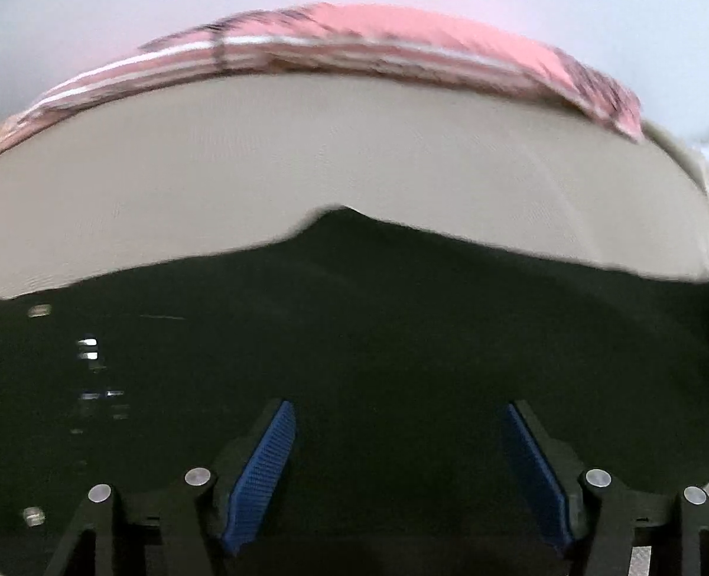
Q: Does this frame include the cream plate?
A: No.
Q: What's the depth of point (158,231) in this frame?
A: 0.236 metres.
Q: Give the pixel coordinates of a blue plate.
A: Not in frame.
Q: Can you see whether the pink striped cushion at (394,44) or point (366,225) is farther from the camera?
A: The pink striped cushion at (394,44).
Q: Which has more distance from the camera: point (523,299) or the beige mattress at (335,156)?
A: The beige mattress at (335,156).
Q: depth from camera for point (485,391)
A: 0.184 metres.
